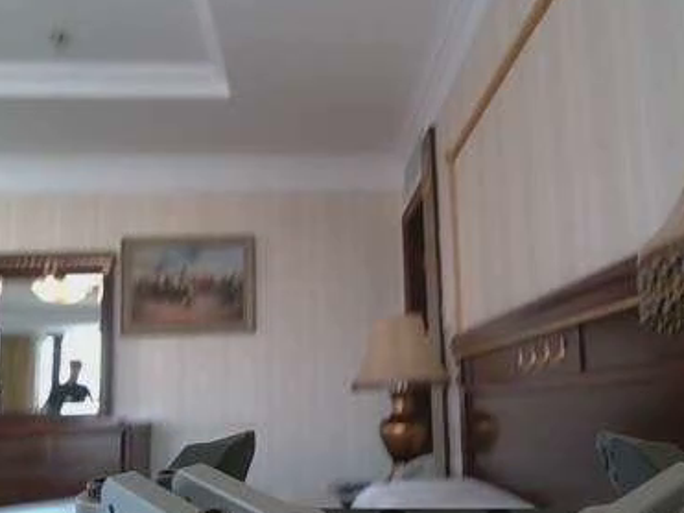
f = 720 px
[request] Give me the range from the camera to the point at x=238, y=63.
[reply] 3305 millimetres
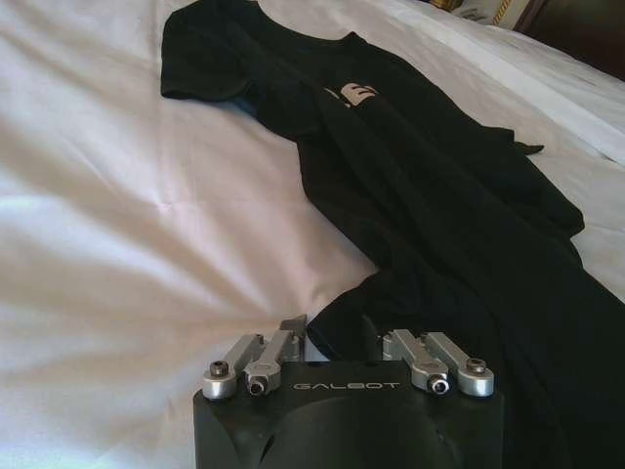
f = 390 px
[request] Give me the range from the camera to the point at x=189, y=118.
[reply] 302 millimetres
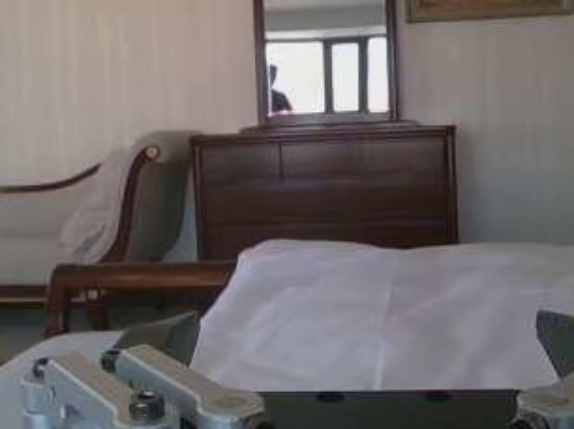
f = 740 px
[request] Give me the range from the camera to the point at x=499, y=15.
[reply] 3367 millimetres
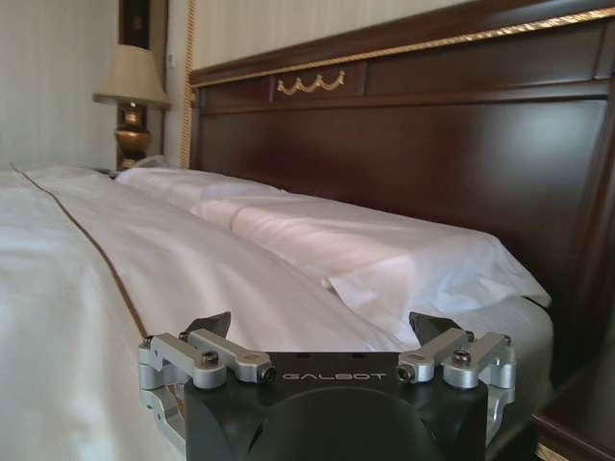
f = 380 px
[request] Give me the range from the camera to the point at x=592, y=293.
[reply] 737 millimetres
